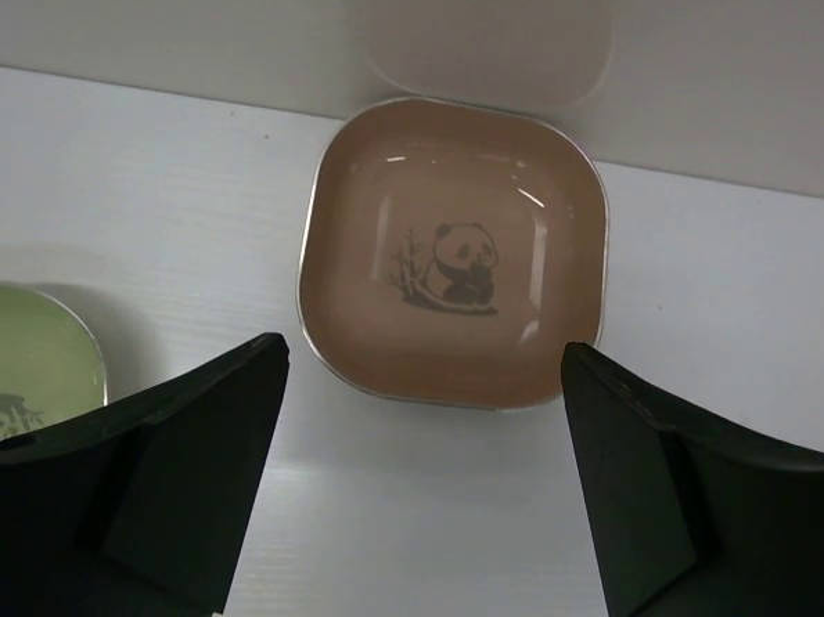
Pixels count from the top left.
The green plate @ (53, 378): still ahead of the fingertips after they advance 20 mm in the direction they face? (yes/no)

yes

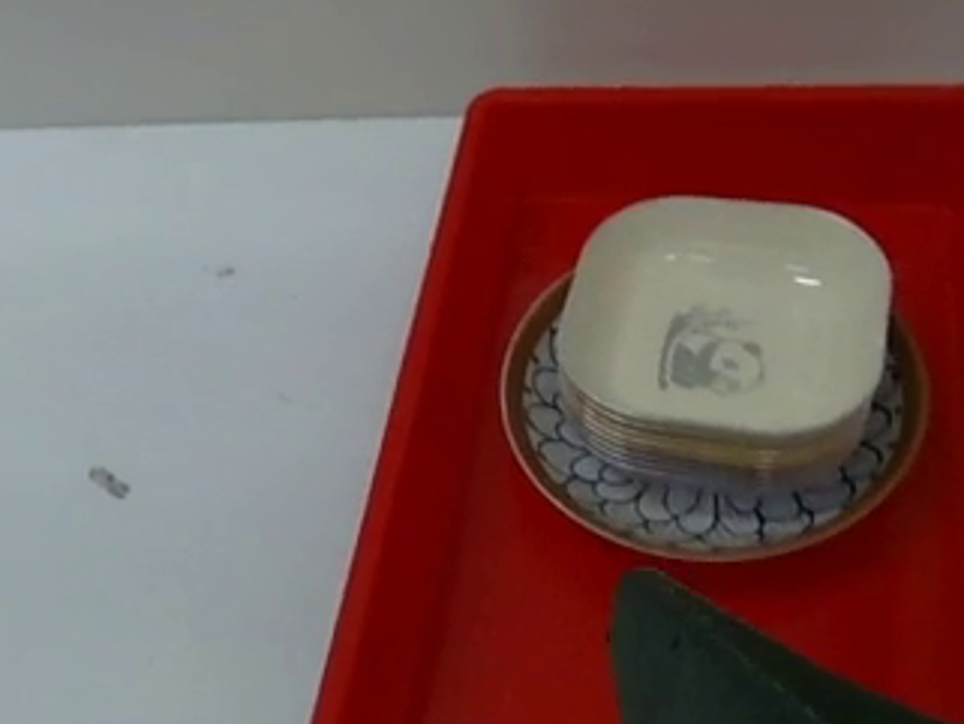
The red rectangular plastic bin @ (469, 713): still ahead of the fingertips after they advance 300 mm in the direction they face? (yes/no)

no

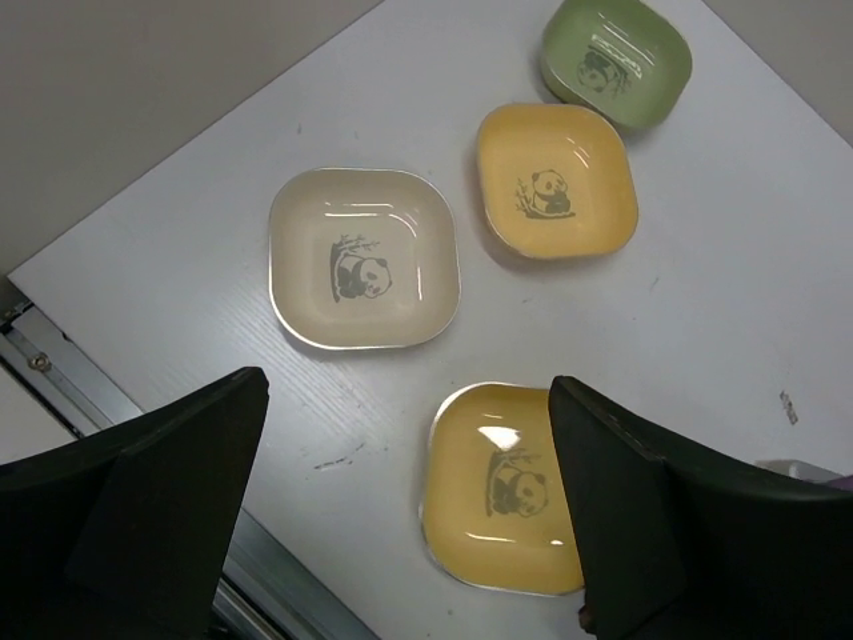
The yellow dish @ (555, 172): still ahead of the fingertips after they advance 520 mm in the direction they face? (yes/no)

no

